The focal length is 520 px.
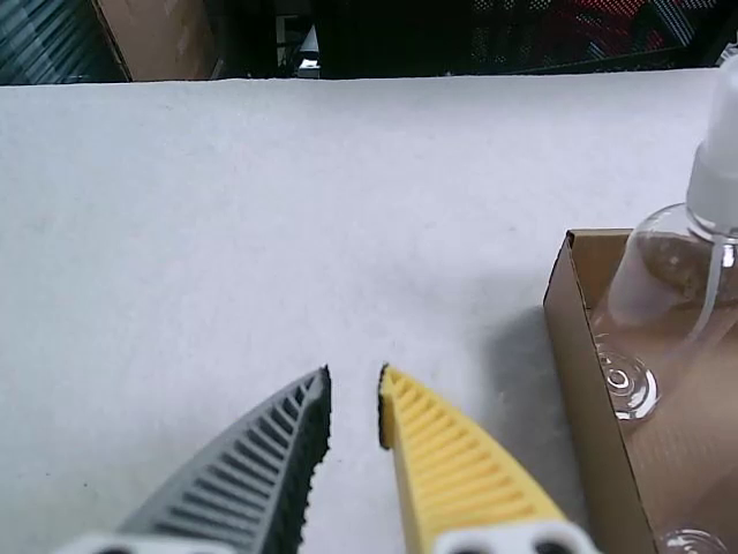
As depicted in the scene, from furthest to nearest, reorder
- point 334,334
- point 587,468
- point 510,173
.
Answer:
point 510,173 > point 334,334 > point 587,468

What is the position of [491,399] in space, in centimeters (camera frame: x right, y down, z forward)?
(5.6, 5.6, 24.1)

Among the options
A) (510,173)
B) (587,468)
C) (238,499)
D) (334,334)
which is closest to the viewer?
(238,499)

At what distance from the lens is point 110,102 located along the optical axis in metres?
0.430

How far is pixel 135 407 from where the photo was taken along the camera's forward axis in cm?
24.6

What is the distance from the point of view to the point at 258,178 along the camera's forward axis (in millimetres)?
358

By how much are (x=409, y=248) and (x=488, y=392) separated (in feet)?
0.331

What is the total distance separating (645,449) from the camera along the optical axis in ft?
0.739

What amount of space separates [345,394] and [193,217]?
0.164 metres

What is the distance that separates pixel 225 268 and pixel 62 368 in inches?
3.77

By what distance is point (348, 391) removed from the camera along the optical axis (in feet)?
0.808

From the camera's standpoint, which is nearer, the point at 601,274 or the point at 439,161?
the point at 601,274

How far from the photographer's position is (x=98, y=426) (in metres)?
0.241

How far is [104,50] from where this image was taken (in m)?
1.087

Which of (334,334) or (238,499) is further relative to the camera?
(334,334)

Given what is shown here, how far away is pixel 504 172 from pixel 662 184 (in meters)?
0.098

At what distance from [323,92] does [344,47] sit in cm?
27.9

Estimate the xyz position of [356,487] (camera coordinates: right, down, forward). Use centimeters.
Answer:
(-0.6, 8.7, 21.7)

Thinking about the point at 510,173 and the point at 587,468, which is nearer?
the point at 587,468

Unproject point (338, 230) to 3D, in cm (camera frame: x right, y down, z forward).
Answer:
(-2.0, -3.0, 32.1)

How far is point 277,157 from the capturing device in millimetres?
374

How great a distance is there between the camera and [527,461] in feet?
0.724

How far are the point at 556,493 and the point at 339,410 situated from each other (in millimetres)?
98
